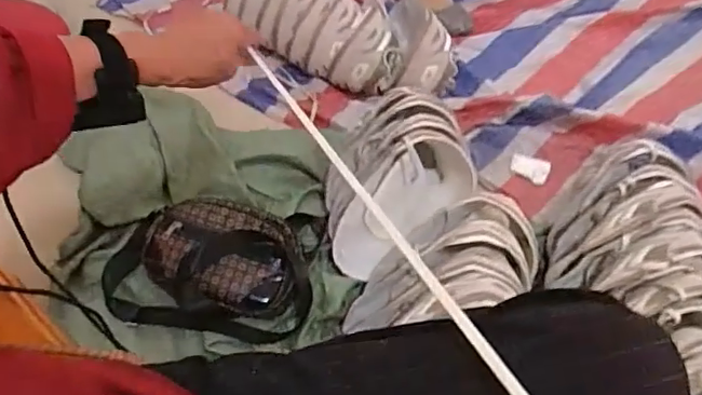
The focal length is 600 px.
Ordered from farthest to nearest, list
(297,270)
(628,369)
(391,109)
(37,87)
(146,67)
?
(391,109)
(297,270)
(146,67)
(37,87)
(628,369)

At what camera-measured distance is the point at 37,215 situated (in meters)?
1.03

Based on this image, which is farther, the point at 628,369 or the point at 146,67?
the point at 146,67

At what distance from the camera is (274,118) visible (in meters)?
1.21

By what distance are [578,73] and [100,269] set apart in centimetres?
103.4

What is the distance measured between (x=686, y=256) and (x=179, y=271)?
70.0cm

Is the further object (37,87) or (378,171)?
(378,171)

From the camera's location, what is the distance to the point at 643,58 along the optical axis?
1341mm

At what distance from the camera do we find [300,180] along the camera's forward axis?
1.01 meters

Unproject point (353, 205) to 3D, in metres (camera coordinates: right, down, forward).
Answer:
(0.004, 0.013, 0.941)

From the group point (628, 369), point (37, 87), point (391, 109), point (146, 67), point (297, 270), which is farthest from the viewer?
point (391, 109)

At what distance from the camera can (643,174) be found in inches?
36.40

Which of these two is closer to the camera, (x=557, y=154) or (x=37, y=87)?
(x=37, y=87)

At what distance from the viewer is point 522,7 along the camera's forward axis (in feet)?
4.78

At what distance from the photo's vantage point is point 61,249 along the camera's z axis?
97.2 cm

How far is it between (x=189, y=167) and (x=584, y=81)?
0.81 meters

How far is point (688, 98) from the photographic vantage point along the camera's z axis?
123.2cm

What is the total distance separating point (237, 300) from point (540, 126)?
646mm

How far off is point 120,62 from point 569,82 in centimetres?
103.8

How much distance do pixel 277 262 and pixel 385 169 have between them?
0.22 meters

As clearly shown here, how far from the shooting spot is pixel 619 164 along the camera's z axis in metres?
0.97

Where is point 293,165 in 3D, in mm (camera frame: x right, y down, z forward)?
(-98, -54, 1024)

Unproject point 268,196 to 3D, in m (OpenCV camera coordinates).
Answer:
(-0.137, -0.001, 1.006)
